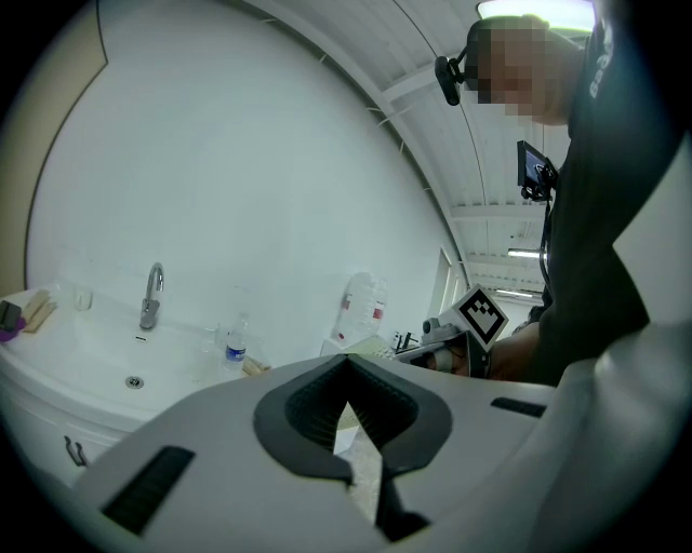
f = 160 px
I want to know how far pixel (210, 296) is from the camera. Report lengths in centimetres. From where the picture was taken, pixel (210, 296) is about 58.1 cm away.
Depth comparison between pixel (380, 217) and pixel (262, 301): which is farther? As for pixel (380, 217) and pixel (262, 301), the farther away is pixel (380, 217).
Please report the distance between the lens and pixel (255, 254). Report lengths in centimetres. Relative to the camera, pixel (255, 254) sits at a depth of 70.1 cm.
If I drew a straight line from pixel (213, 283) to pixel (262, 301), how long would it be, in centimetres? Pixel (213, 283) and pixel (262, 301) are 24.1 cm apart.
